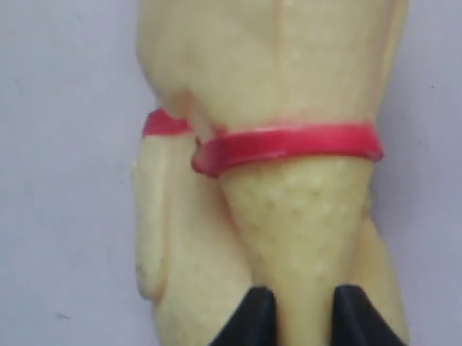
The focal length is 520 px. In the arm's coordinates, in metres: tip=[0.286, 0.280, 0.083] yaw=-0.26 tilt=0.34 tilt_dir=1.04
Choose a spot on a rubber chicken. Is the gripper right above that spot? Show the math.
Rubber chicken: at (267, 48)
Going straight down, the gripper lands at: (301, 323)
Gap right in the image ≈ -0.010 m
Gap up in the image ≈ 0.060 m
Image right, in the arm's axes = (cos(yaw), sin(yaw)) = (cos(-0.26), sin(-0.26)) = (0.966, -0.257)
Image up, in the arm's axes = (-sin(yaw), cos(yaw)) = (0.257, 0.966)
Move = gap right × image right + gap up × image up = -0.010 × (0.966, -0.257) + 0.060 × (0.257, 0.966) = (0.006, 0.061) m
Goal = tip + move = (0.286, 0.280) + (0.006, 0.061) = (0.292, 0.341) m
Distance to move = √(0.006² + 0.061²) = 0.061 m
Lined up (within 0.02 m)? 0.061 ≥ 0.02, so no
